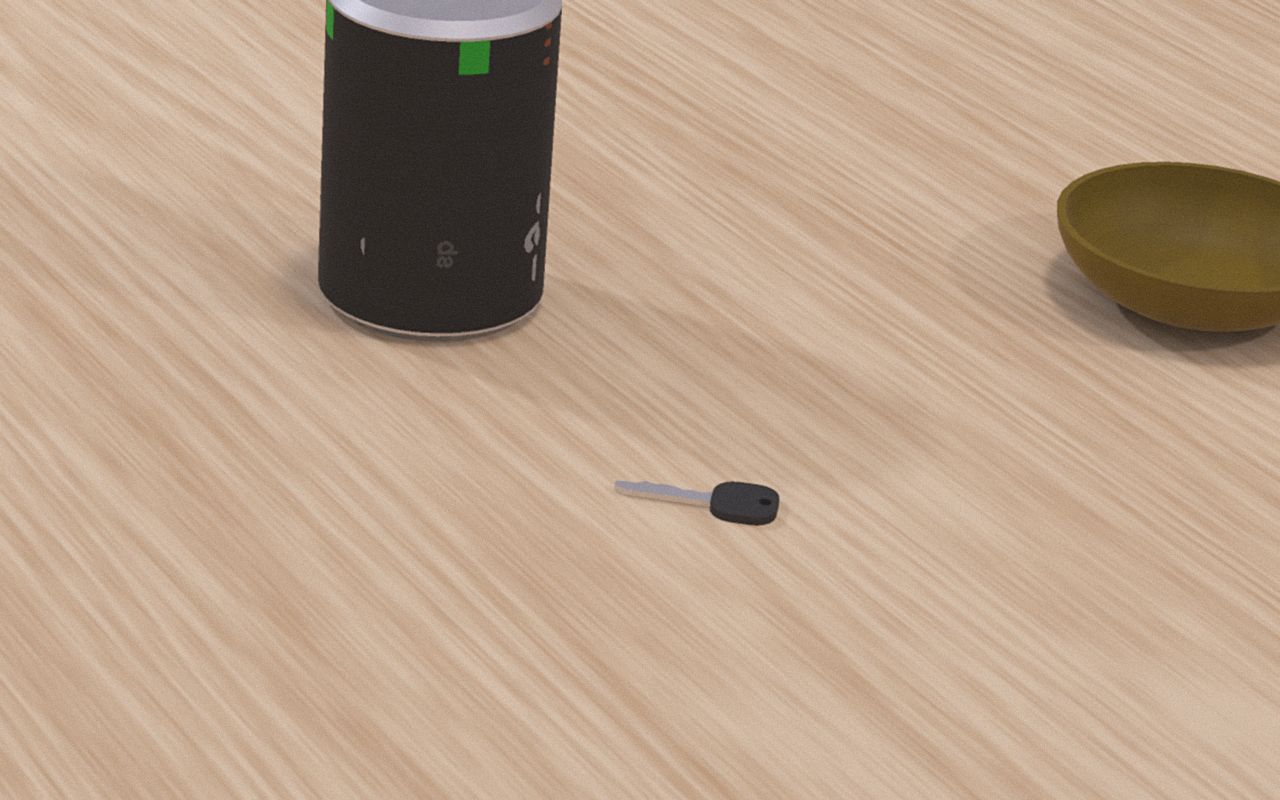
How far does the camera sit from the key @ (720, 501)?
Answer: 37.9 inches
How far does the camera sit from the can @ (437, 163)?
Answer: 39.9 inches
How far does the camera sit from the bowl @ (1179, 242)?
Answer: 44.9 inches
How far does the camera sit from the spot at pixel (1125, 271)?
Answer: 42.0 inches
